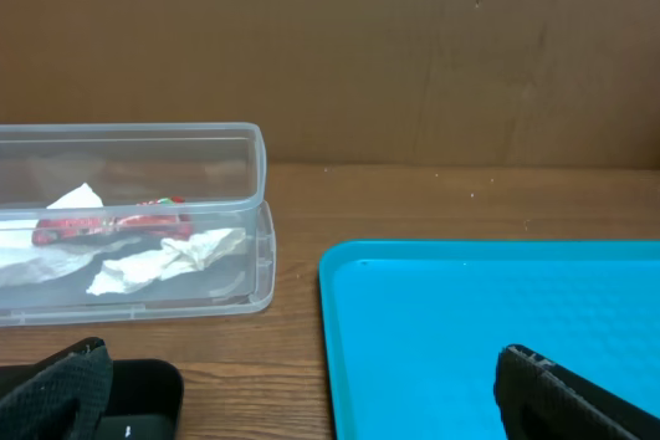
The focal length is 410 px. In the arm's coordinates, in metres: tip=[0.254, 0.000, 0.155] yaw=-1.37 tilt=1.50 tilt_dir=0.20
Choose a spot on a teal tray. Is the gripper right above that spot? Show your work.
Teal tray: at (430, 302)
Going straight down, the gripper lands: below the image
Offset right in the image ≈ 0.116 m
Offset up in the image ≈ 0.202 m
Image right, in the arm's axes = (cos(yaw), sin(yaw)) = (cos(-1.37), sin(-1.37)) = (0.199, -0.980)
Image up, in the arm's axes = (-sin(yaw), cos(yaw)) = (0.980, 0.199)
Move = offset right × image right + offset up × image up = 0.116 × (0.199, -0.980) + 0.202 × (0.980, 0.199) = (0.221, -0.073) m
Target = tip + move = (0.254, 0.000) + (0.221, -0.073) = (0.475, -0.073) m
Length of the move = √(0.221² + (-0.073)²) = 0.233 m
Lined up (within 0.02 m)? 0.233 ≥ 0.02, so no
